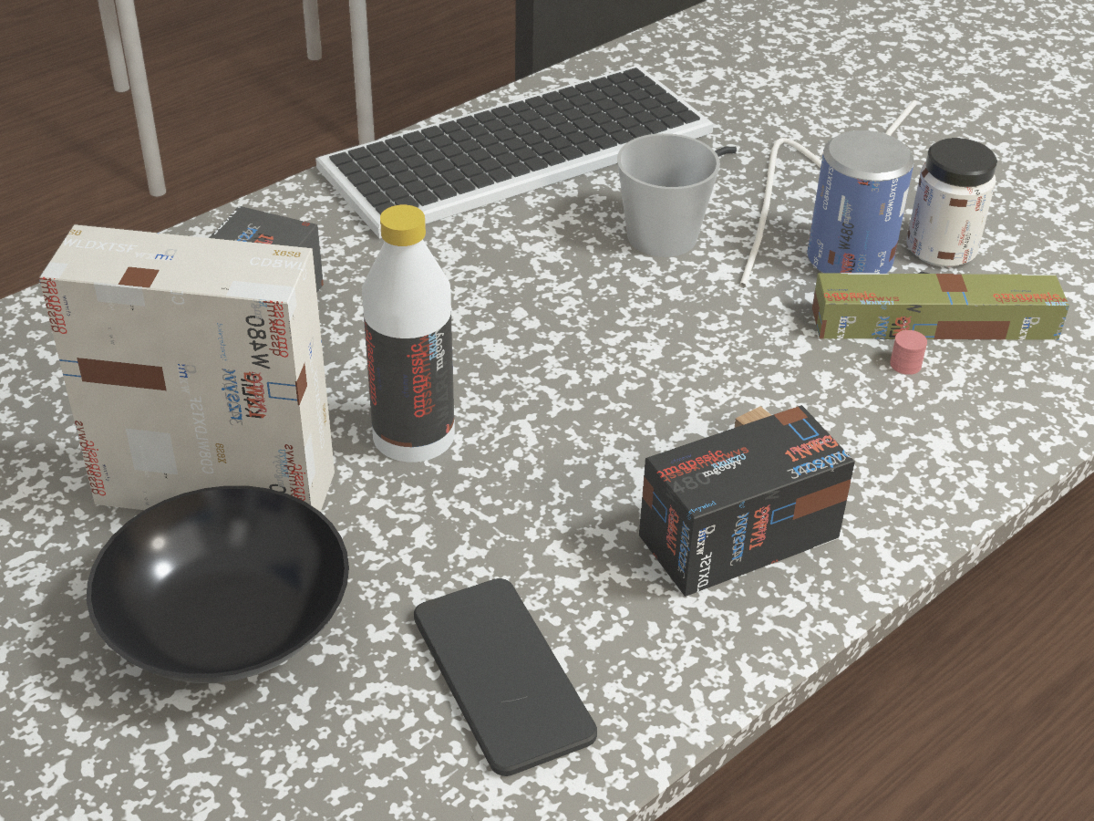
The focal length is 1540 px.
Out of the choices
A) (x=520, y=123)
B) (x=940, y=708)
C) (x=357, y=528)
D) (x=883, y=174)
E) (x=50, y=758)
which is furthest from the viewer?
(x=940, y=708)

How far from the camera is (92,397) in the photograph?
1.024 metres

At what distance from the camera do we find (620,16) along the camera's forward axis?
243.5 cm

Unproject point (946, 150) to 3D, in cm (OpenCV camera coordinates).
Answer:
(33.5, -21.7, 128.9)

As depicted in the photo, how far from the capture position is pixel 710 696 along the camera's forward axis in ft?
3.206

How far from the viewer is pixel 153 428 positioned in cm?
103.5

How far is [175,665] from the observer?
3.201ft

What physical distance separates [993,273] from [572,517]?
475 millimetres

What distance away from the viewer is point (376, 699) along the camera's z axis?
3.184ft

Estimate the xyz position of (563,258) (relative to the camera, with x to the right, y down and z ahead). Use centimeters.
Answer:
(1.5, -13.1, 132.9)

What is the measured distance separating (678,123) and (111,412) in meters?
0.665

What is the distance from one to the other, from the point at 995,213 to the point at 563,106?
41.8 centimetres

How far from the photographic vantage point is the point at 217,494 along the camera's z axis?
1048mm

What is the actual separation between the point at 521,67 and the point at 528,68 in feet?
0.051

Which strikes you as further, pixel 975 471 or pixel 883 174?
pixel 883 174

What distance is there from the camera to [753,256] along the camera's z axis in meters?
1.328

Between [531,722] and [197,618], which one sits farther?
[197,618]
